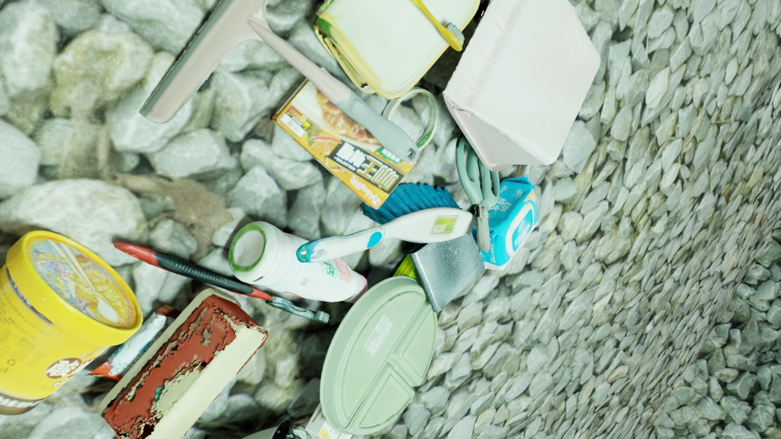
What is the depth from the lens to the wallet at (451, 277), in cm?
80.5
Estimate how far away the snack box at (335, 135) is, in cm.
61.2
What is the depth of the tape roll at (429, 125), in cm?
70.1
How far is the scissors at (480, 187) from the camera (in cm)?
78.6
